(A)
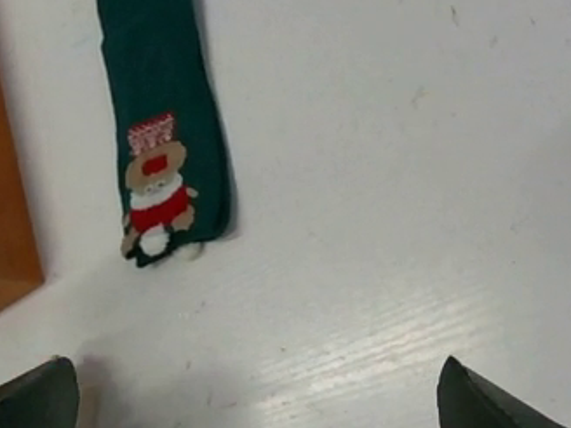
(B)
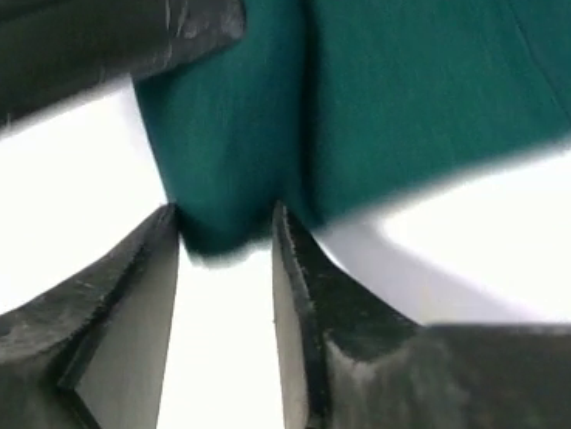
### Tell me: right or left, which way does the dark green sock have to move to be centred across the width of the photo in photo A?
right

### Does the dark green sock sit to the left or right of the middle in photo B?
right

